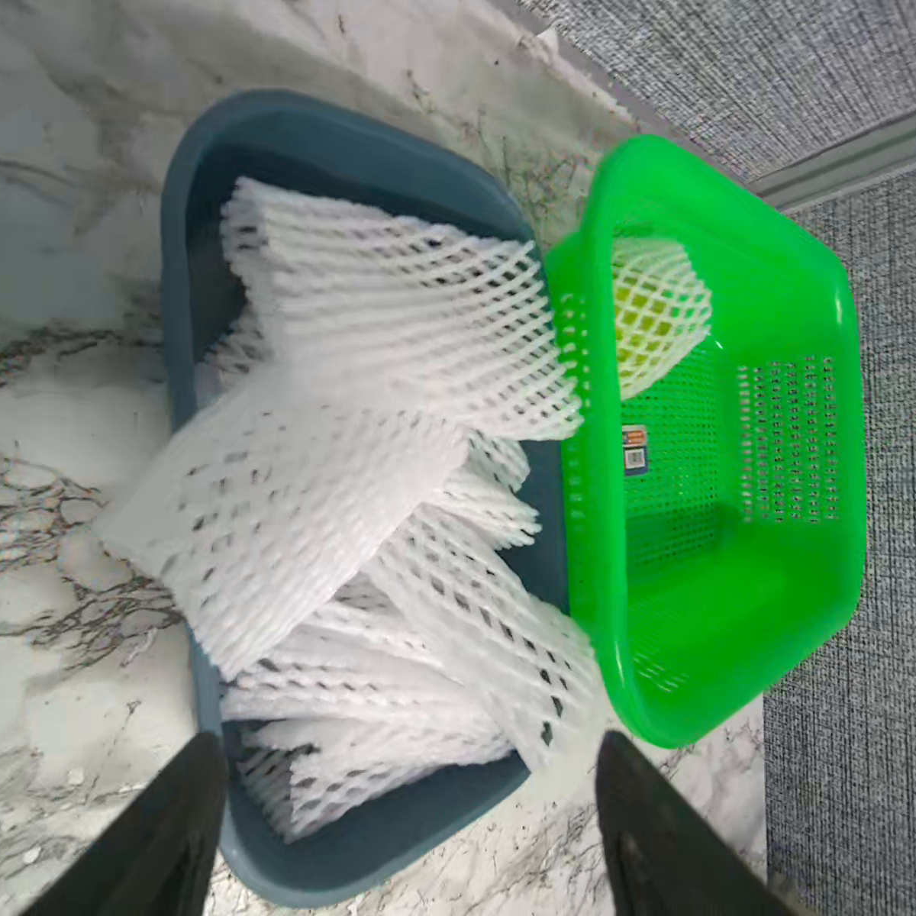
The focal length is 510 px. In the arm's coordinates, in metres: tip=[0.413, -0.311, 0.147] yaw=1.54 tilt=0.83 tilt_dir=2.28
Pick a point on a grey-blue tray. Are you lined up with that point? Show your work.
Grey-blue tray: at (324, 857)
Going straight down, the gripper lands at: (245, 657)
Offset right in the image ≈ 0.025 m
Offset up in the image ≈ -0.062 m
Image right, in the arm's axes = (cos(yaw), sin(yaw)) = (cos(1.54), sin(1.54)) = (0.031, 1.000)
Image up, in the arm's axes = (-sin(yaw), cos(yaw)) = (-1.000, 0.031)
Move = offset right × image right + offset up × image up = 0.025 × (0.031, 1.000) + (-0.062) × (-1.000, 0.031) = (0.063, 0.023) m
Goal = tip + move = (0.413, -0.311) + (0.063, 0.023) = (0.476, -0.288) m
Length of the move = √(0.063² + 0.023²) = 0.067 m
Lined up (within 0.02 m)? 0.067 ≥ 0.02, so no
